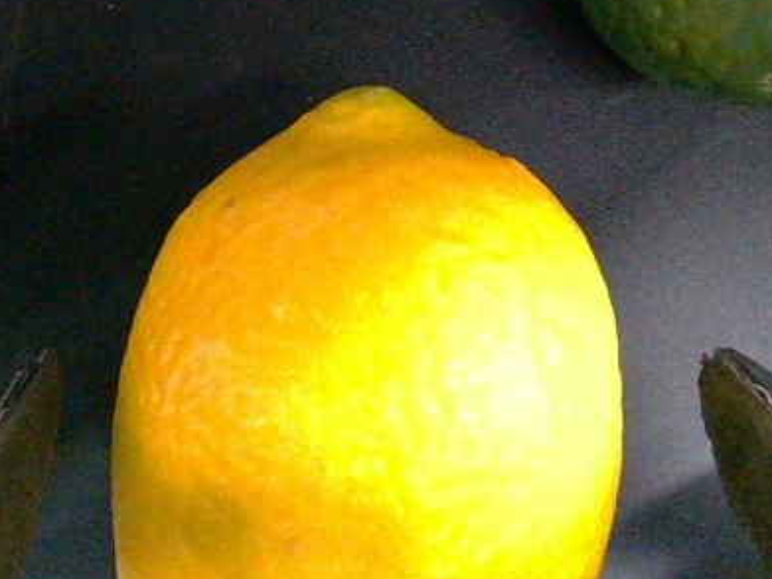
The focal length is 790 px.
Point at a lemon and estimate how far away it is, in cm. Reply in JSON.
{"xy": [370, 419], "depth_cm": 7.6}
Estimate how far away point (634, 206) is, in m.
0.139
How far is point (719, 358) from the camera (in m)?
0.098
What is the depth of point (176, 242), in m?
0.094
